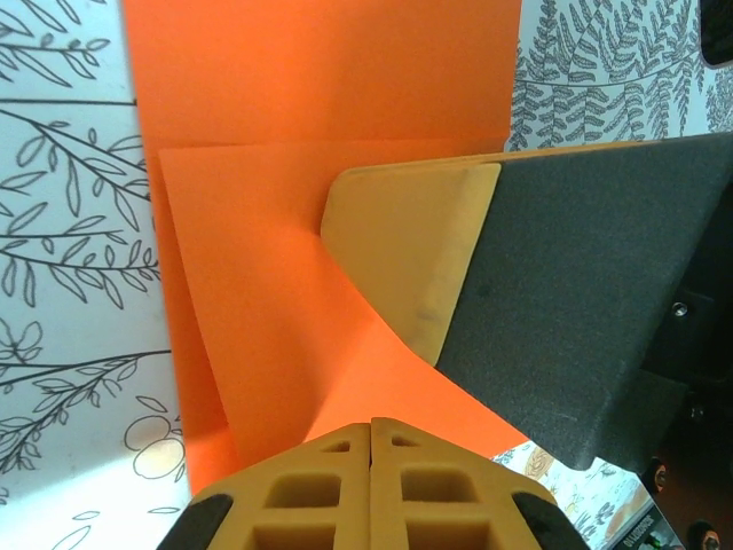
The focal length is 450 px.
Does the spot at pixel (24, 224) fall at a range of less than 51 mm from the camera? no
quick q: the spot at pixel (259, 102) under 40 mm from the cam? no
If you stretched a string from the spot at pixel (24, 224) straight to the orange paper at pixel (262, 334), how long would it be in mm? 48 mm
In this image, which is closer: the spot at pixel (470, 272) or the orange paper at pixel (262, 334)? the spot at pixel (470, 272)
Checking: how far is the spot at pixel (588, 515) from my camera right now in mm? 281 mm
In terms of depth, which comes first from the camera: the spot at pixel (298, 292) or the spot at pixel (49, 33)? the spot at pixel (49, 33)
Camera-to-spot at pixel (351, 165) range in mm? 102 mm
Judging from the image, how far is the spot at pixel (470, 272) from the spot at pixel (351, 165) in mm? 43 mm
